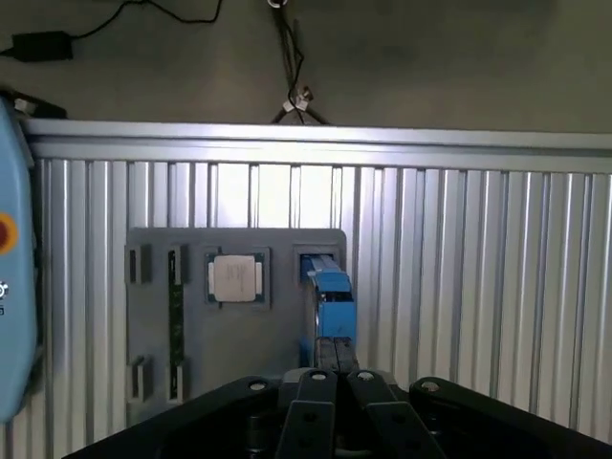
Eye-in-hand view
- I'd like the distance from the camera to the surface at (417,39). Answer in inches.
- Approximately 45.2 inches.
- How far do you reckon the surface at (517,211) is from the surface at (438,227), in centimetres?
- ~7.7 centimetres
